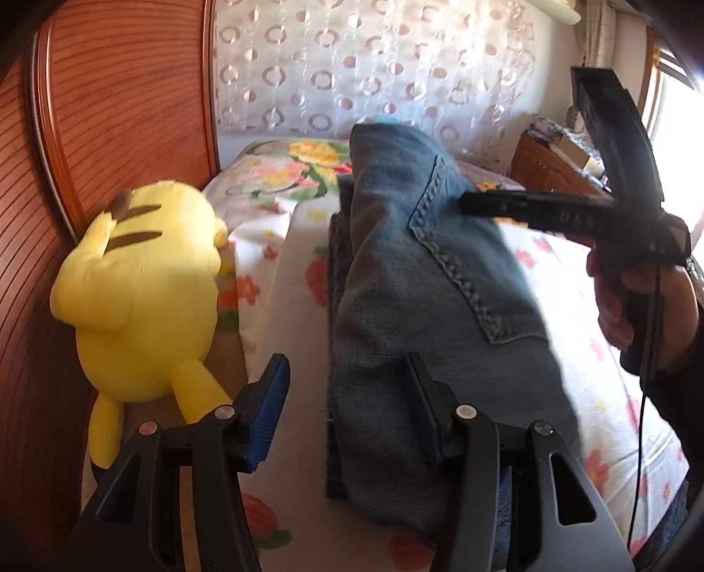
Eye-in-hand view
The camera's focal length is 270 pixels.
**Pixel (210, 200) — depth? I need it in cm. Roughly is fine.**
It's about 66 cm away.

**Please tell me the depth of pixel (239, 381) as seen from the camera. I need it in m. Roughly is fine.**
Its depth is about 0.36 m.

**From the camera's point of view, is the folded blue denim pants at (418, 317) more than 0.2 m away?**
nope

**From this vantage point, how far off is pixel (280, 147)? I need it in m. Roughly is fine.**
About 0.99 m from the camera.

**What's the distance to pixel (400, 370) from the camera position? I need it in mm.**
It's roughly 113 mm from the lens.

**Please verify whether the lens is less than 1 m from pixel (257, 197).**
yep

